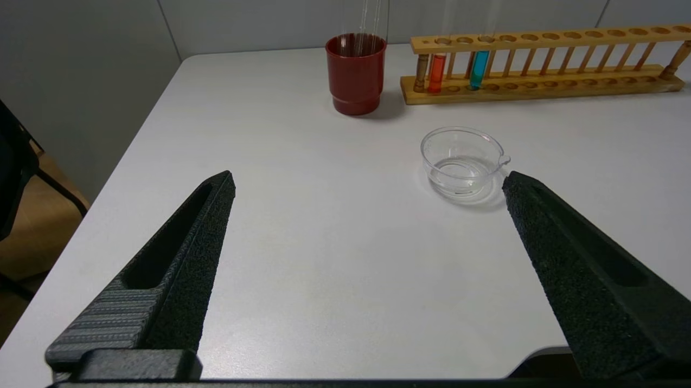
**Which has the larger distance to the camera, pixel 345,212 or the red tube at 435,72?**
red tube at 435,72

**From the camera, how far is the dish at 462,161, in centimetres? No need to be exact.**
43

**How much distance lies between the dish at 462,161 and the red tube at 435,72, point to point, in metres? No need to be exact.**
0.16

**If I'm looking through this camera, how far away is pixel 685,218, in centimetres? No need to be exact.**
36

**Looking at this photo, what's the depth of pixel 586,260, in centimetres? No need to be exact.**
8

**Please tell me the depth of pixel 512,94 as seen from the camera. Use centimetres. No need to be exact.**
52

